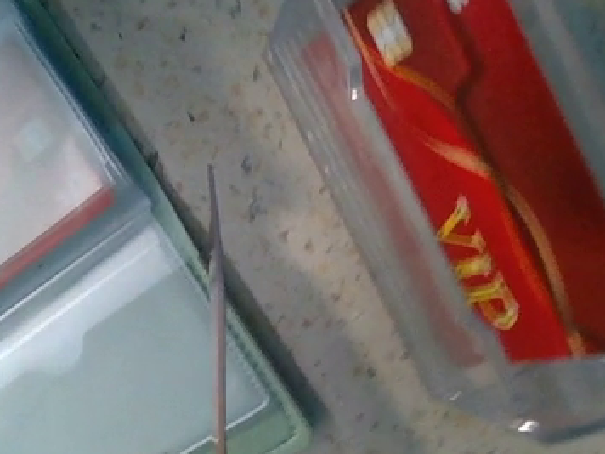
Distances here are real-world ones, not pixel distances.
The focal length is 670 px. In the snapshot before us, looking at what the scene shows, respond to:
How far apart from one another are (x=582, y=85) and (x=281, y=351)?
0.097 m

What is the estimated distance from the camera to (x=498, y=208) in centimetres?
13.7

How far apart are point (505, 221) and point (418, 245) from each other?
0.037 m

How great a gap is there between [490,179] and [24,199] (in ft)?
0.388

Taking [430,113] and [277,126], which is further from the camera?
[277,126]

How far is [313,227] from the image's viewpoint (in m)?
0.177

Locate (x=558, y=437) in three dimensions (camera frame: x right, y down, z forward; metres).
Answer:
(0.062, 0.052, 0.169)

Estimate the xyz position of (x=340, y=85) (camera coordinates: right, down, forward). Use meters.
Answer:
(0.009, -0.035, 0.173)

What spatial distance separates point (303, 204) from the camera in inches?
6.95

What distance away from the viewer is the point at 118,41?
0.180 m

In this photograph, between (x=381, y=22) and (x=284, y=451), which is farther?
(x=284, y=451)

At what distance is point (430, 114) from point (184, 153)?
70mm

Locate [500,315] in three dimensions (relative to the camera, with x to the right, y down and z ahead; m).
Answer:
(0.042, 0.019, 0.146)

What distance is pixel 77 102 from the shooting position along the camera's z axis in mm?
173

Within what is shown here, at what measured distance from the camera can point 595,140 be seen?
0.543 feet

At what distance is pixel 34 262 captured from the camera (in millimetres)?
177

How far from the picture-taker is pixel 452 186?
143 mm

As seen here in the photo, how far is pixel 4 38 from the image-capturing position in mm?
172

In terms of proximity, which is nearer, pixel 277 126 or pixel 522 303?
pixel 522 303

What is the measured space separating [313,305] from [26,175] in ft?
0.279

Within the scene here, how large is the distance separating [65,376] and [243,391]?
0.052m
